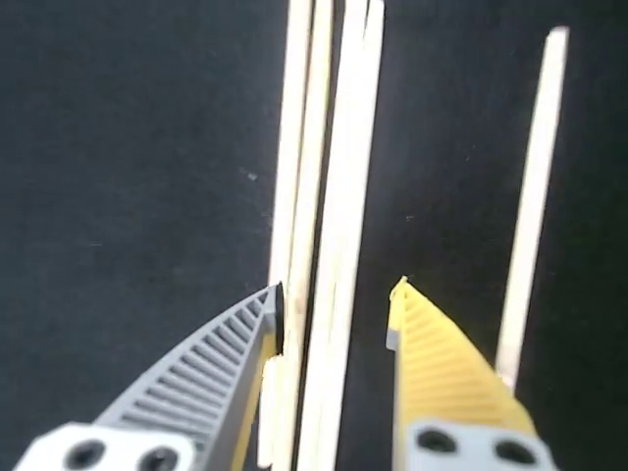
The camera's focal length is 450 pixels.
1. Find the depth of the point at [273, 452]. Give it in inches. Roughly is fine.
Roughly 6in from the viewpoint.
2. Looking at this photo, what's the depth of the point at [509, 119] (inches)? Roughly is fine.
5in, roughly.
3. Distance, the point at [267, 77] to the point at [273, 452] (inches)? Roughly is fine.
About 5in.
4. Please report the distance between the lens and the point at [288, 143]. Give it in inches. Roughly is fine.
Depth: 5in.
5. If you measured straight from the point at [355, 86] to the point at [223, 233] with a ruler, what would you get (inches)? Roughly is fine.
That's roughly 2in.
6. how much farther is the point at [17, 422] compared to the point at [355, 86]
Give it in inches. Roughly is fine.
The point at [17, 422] sits 1in further back.
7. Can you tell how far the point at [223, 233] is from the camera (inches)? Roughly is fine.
I'd estimate 5in.
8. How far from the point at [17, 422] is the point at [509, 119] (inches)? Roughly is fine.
~7in
